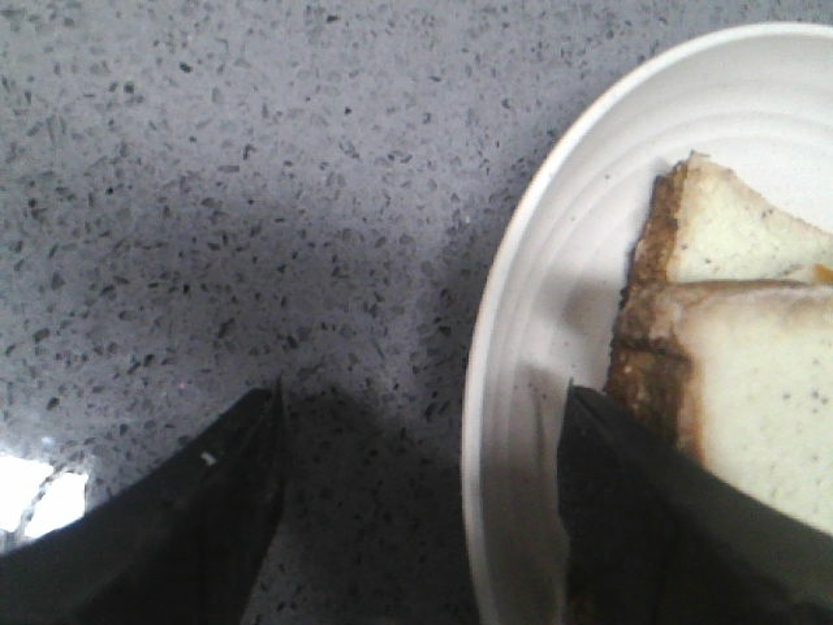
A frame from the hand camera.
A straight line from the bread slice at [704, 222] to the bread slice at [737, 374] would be forty-seven millimetres long.
